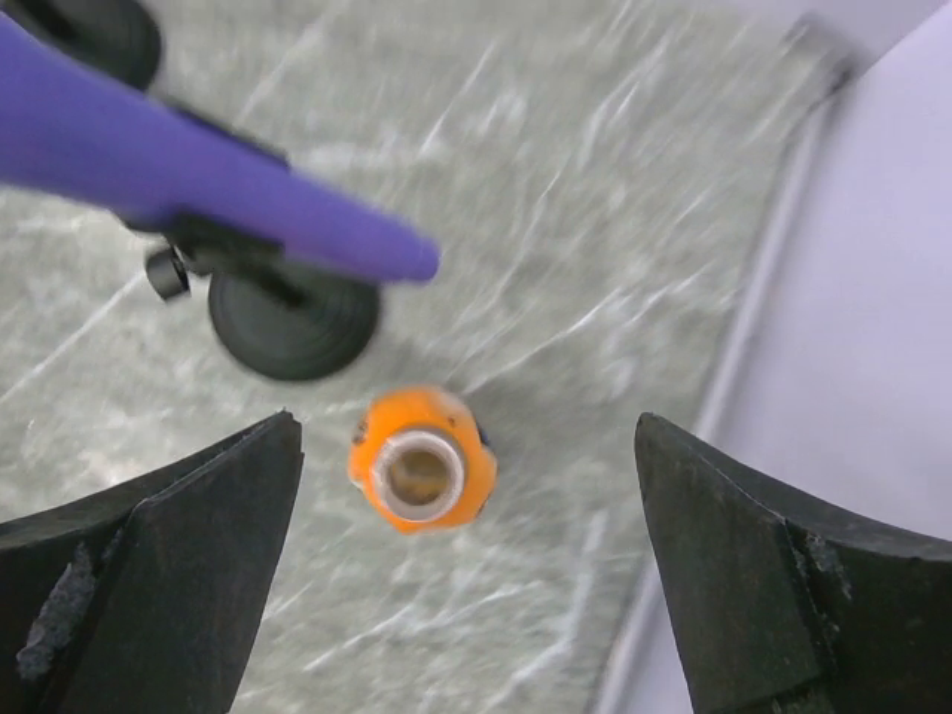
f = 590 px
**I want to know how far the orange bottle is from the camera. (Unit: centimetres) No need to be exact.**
20 centimeters.

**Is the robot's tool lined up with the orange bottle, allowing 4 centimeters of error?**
No.

